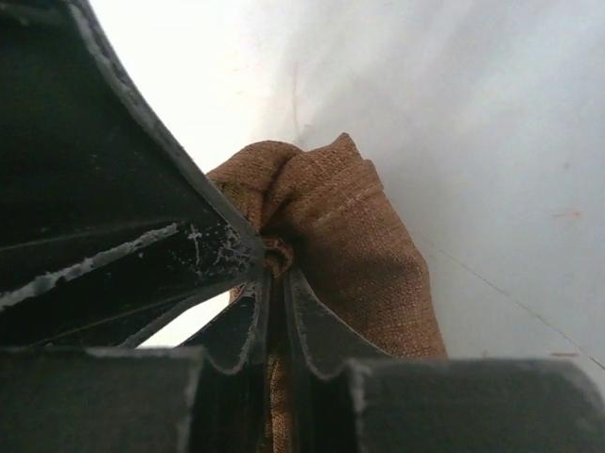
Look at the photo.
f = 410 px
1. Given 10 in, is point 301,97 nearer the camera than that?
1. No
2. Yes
2. Yes
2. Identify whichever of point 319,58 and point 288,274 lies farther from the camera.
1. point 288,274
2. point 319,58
2. point 319,58
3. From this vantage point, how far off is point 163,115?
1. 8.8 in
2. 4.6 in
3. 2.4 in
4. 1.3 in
1. 8.8 in
